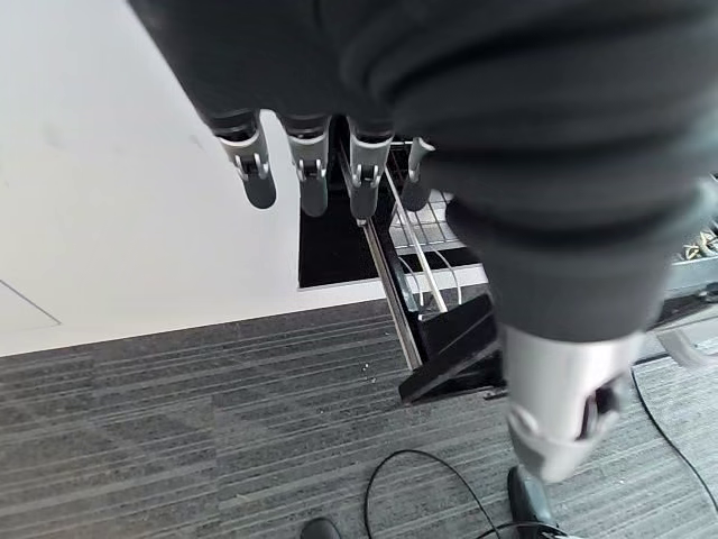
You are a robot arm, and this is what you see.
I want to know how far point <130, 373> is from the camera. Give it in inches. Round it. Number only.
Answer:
27
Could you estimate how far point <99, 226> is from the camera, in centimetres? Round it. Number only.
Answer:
44
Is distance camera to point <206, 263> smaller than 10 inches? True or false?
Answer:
False.
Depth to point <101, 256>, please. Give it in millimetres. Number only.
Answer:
487
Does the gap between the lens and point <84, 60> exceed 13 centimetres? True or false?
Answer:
True.
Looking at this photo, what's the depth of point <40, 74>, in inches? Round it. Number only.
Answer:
11
